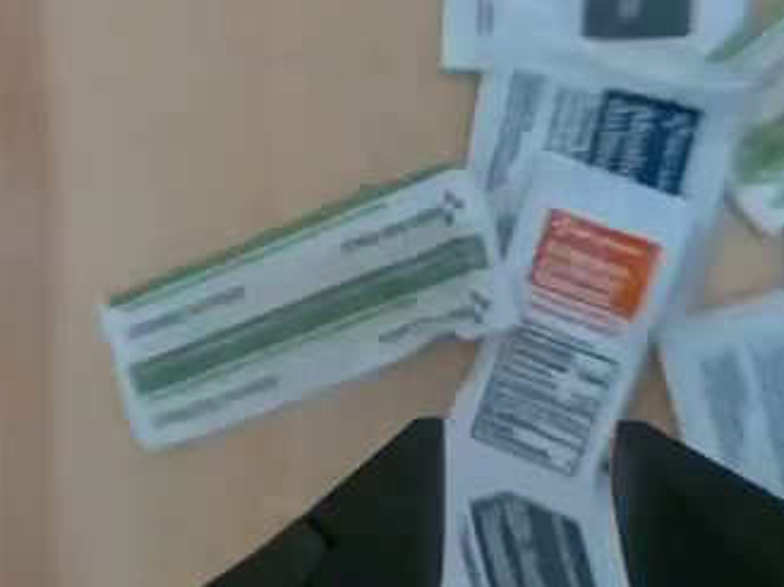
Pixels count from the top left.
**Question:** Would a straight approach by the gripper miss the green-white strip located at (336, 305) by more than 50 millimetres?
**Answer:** no

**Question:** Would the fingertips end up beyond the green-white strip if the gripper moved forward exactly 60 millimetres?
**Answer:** yes

